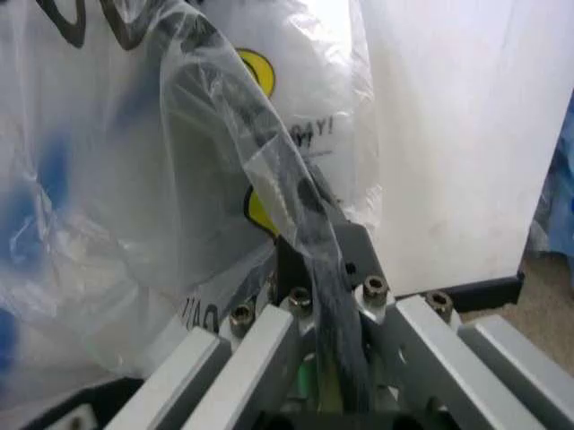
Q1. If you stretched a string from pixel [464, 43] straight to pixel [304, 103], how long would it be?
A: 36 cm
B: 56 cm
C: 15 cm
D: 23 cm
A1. D

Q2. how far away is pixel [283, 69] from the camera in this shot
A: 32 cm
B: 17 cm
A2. A

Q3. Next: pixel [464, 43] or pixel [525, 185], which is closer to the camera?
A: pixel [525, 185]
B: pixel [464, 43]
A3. B

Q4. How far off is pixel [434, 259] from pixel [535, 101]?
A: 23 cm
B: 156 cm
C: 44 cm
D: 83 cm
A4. A

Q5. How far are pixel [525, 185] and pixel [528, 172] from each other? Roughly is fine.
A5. 2 cm

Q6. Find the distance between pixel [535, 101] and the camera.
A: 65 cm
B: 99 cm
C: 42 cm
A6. C

